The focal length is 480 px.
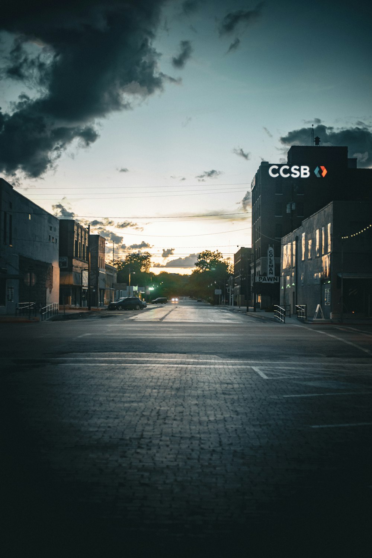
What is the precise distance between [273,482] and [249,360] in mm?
9275

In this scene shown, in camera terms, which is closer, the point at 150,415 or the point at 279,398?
the point at 150,415

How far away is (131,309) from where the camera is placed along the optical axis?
64812 millimetres

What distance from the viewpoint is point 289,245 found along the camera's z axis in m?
53.3

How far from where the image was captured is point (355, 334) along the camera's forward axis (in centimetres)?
2388

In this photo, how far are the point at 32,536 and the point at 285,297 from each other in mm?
53709

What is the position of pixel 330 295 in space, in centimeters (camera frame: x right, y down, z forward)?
(1123, 129, 3756)

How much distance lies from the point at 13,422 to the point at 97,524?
11.4 ft

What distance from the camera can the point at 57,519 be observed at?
3.88 meters

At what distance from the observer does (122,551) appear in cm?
341

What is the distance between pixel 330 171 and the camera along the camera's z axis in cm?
7819

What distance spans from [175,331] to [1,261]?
64.9 ft

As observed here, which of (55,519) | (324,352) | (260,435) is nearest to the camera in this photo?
(55,519)

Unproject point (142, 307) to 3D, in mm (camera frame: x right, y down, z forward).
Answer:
(-6003, 3857, 66375)

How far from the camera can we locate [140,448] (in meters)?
5.70

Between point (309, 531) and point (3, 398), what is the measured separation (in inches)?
239

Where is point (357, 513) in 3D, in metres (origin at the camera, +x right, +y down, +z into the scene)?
(1.42, 1.94, 4.00)

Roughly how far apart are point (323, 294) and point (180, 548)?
125 ft

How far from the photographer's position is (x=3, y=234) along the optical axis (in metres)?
38.9

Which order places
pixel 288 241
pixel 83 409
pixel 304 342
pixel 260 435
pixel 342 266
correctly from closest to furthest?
pixel 260 435
pixel 83 409
pixel 304 342
pixel 342 266
pixel 288 241

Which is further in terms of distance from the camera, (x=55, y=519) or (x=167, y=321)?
(x=167, y=321)

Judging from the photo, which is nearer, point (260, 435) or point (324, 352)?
point (260, 435)

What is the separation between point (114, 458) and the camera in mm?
5301
